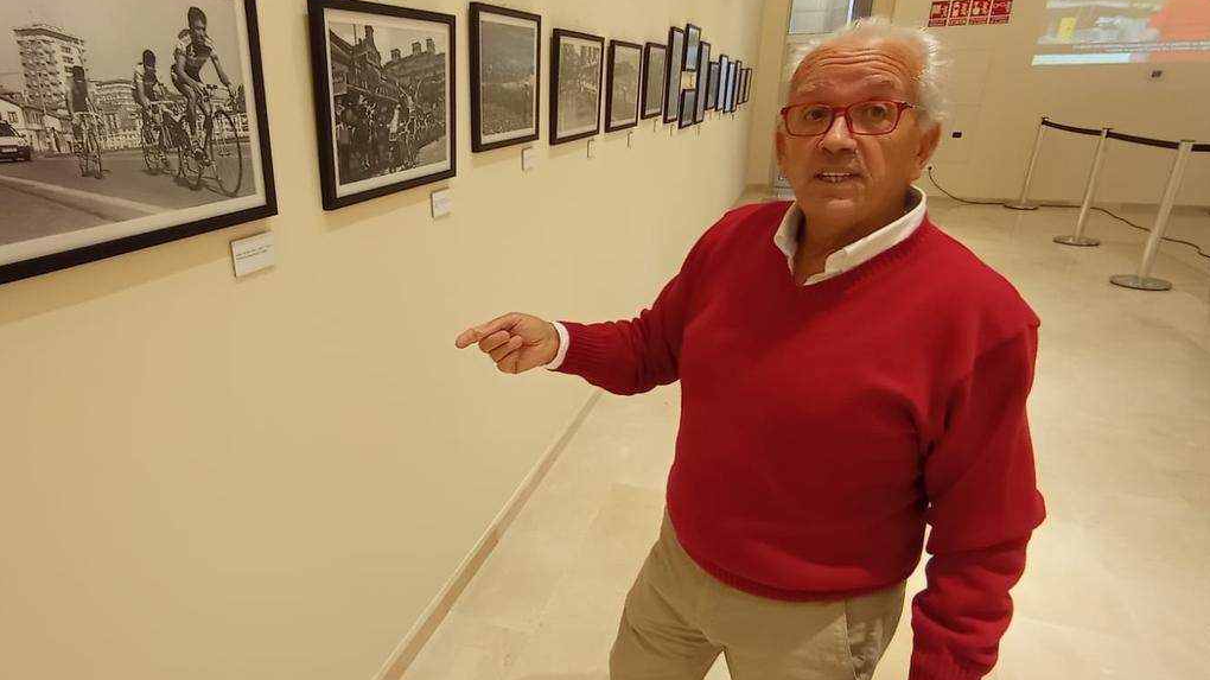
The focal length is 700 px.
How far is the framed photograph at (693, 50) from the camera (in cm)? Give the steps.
Endpoints: (694, 25), (691, 72)
True size ≈ 32.0 cm
Apparent size = √((694 − 691)² + (72 − 25)²) = 47 px
Depth = focal length × true size / apparent size = 700 × 32.0 / 47 = 476.6 cm
